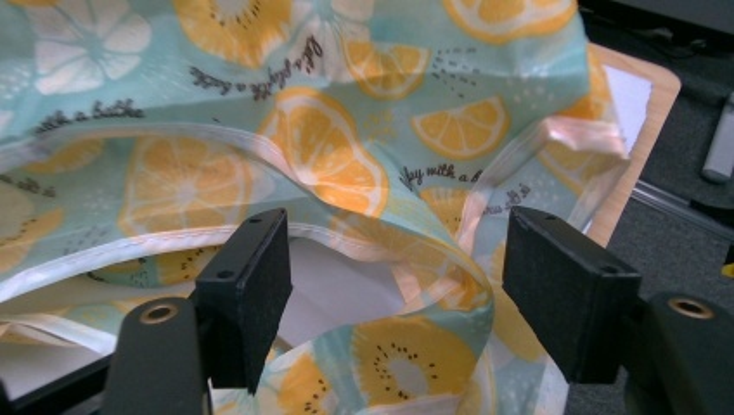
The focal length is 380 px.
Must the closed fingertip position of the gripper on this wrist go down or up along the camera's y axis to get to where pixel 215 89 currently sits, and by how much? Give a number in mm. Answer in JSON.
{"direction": "up", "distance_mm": 45}

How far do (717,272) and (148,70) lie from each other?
4.455ft

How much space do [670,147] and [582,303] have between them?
1.544 m

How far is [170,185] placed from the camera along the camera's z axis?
137mm

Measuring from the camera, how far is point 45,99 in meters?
0.109

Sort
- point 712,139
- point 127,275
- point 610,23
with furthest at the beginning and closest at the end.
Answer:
point 610,23 → point 712,139 → point 127,275

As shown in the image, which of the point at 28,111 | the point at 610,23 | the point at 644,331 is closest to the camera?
the point at 644,331

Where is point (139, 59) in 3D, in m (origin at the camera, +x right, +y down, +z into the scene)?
(-0.071, -0.046, 0.117)

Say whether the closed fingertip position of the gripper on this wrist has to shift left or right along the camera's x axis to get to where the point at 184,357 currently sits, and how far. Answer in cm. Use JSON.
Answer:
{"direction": "left", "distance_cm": 3.5}

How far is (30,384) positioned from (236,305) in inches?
6.13

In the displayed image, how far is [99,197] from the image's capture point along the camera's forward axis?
13.7 cm

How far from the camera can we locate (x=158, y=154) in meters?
0.134

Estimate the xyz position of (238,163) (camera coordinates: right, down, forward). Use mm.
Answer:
(-47, -16, 137)

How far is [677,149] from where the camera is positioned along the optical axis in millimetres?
1243

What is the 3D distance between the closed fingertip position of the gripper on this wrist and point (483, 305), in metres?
0.047

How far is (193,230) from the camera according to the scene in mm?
135

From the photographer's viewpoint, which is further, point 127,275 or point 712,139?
point 712,139

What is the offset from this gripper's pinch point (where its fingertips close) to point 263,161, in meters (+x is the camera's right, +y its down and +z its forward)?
(-0.045, -0.023, 0.022)

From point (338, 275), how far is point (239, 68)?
111 mm

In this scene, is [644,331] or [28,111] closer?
[644,331]

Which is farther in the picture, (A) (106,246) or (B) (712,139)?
(B) (712,139)

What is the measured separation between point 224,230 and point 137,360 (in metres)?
0.084

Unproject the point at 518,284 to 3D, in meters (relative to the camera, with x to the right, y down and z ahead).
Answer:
(0.038, 0.019, 0.094)

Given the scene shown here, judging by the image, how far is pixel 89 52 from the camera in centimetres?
11.5

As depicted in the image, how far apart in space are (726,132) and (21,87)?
5.681ft

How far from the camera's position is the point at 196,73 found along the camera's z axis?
0.120 m

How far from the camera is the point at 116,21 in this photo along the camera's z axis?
115 mm
